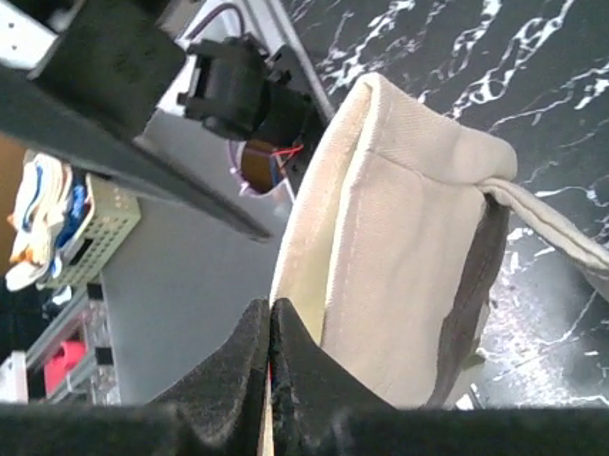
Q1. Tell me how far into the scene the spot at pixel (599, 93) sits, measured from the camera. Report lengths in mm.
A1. 405 mm.

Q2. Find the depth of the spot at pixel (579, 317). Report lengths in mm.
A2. 389 mm.

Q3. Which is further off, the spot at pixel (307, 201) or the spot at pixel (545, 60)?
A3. The spot at pixel (545, 60).

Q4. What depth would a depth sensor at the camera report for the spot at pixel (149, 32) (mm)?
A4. 198 mm.

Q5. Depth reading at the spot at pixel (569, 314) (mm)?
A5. 393 mm.

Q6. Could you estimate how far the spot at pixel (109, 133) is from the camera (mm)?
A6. 166 mm.

